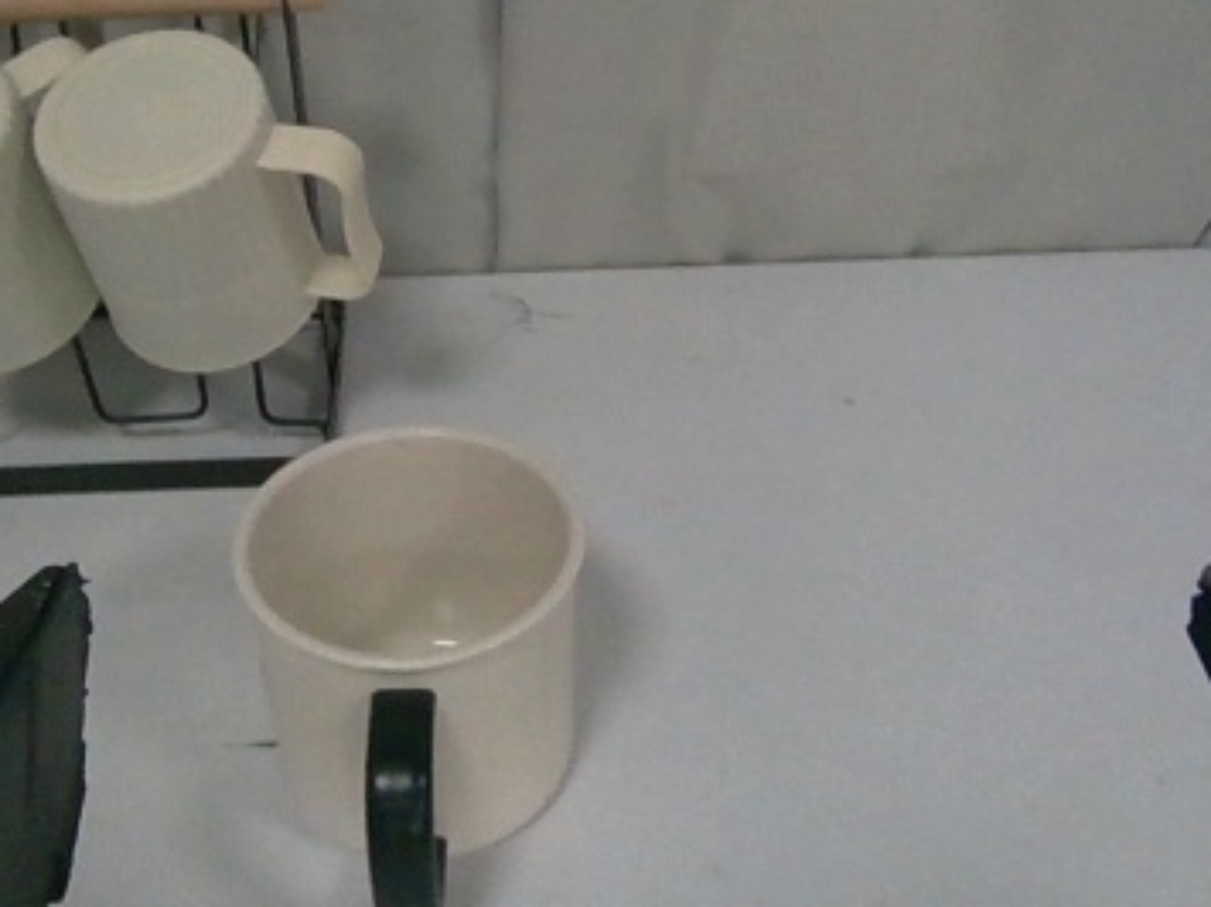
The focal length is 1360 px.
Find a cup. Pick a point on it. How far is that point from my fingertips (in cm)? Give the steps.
Where the fingertips would meet: pixel (582, 574), depth ≈ 10.0 cm
Cup: pixel (411, 557), depth ≈ 42.1 cm
Ahead = object depth - fingertip depth = 42.1 - 10.0 = 32.1 cm
Right of the fingertips ≈ -2.8 cm
Down from the fingertips ≈ 6.7 cm
Distance = √(ahead² + right² + down²) = √(32.1² + (-2.8)² + 6.7²) = 32.9 cm
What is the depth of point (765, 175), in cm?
59.7
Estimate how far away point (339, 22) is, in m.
0.536
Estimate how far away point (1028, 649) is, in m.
0.430
